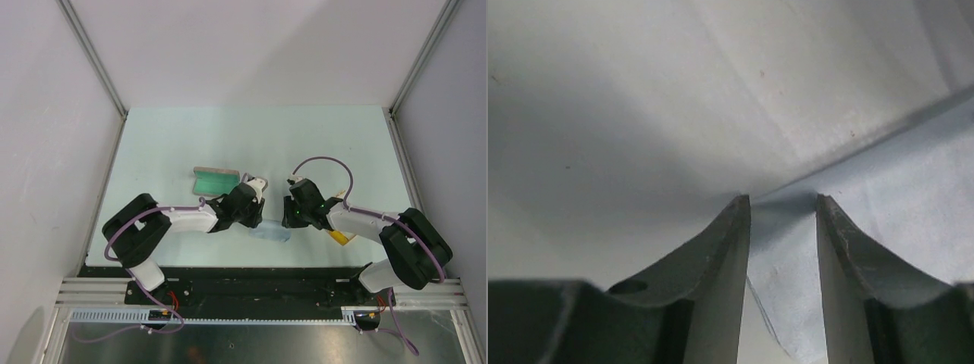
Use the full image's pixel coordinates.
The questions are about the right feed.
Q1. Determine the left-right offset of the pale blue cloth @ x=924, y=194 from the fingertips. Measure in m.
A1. right by 0.056 m

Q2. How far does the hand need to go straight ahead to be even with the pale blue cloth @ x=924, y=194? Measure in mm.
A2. 9 mm

